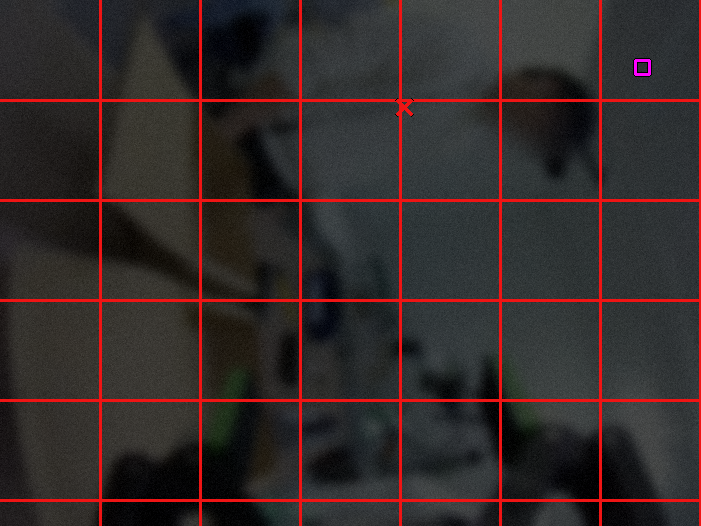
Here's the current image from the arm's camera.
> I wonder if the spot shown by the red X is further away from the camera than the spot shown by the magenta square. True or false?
False.
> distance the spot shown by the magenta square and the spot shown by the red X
2.29 m.
